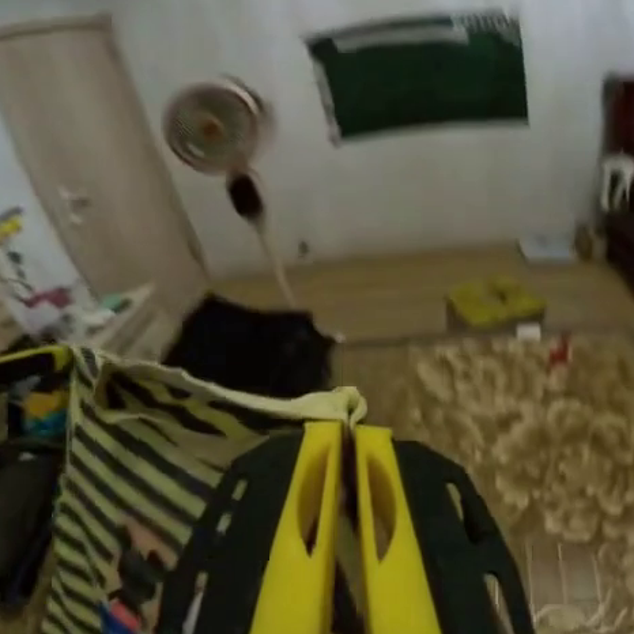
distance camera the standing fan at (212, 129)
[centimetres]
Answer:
158.1cm
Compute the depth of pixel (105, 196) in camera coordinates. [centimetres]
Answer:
265.9cm
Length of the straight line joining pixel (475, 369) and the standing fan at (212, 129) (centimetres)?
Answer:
141.6cm
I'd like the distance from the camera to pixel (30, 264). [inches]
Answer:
80.7in
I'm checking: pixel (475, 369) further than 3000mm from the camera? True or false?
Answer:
false
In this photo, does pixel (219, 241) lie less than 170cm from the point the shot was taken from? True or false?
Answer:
false
